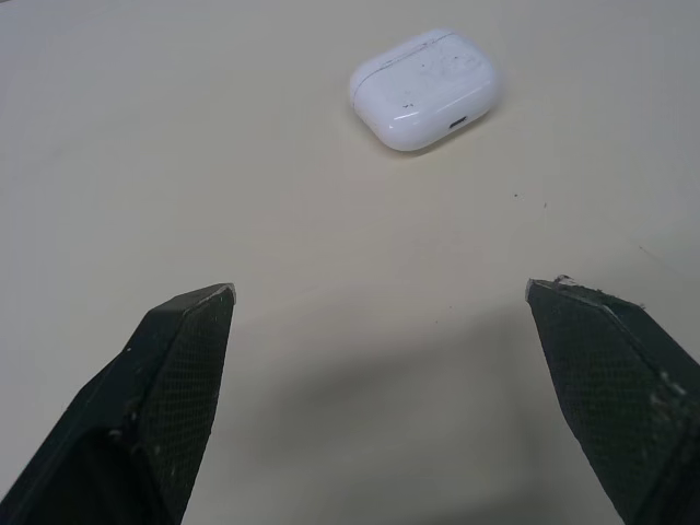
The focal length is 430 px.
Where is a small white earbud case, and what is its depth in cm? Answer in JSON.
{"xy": [433, 84], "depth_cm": 14.3}
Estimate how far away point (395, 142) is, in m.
0.147
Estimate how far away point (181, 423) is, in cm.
6.9
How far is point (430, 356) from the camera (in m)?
0.114
